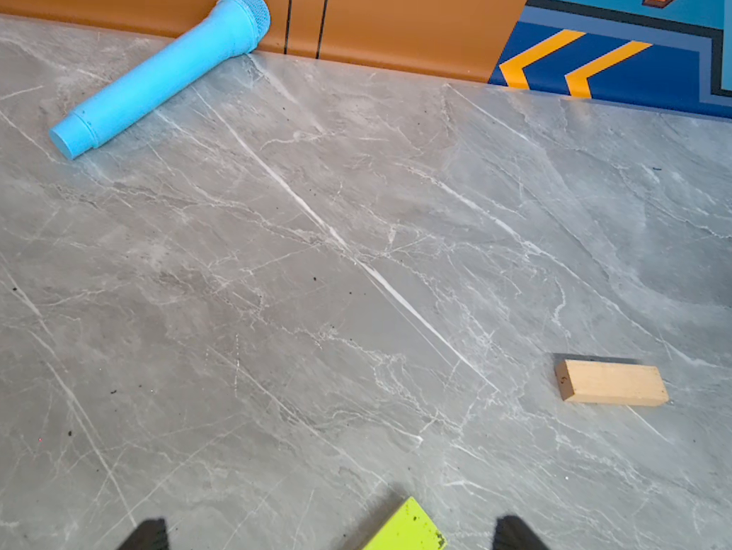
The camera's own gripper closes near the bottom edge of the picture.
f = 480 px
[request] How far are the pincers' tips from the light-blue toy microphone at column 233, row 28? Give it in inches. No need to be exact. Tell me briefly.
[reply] The gap is 17 inches.
